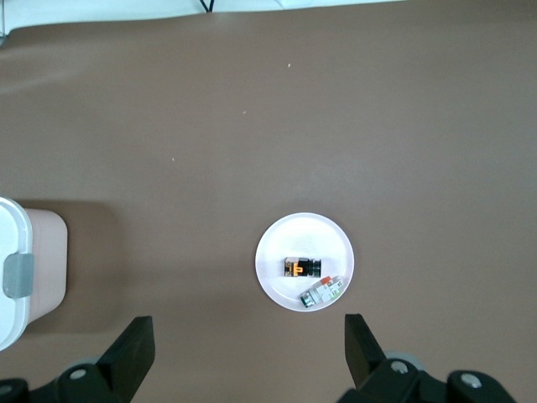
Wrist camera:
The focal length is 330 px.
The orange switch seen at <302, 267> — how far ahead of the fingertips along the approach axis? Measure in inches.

16.4

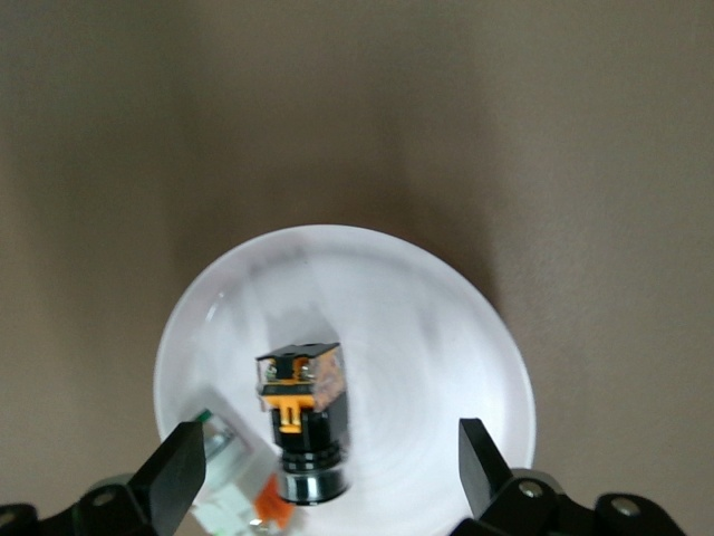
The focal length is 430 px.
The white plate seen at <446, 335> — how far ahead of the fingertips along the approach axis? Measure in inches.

1.7

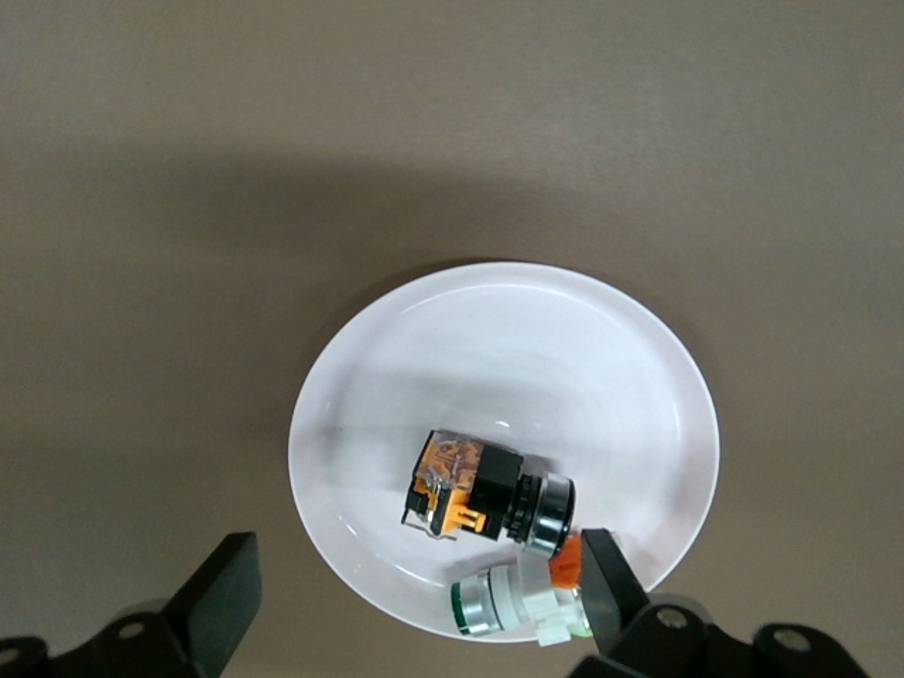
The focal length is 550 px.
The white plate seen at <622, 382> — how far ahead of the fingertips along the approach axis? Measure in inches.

3.0

